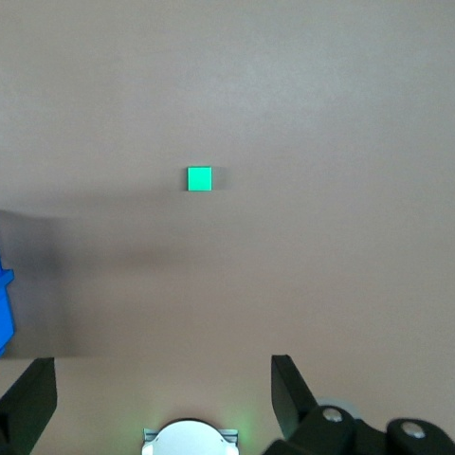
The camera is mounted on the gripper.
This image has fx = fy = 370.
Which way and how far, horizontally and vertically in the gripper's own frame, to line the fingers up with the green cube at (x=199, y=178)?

Move the gripper 3.2 cm to the right and 9.0 cm up.

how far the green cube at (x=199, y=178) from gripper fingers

Around 41.3 cm to the green cube at (x=199, y=178).

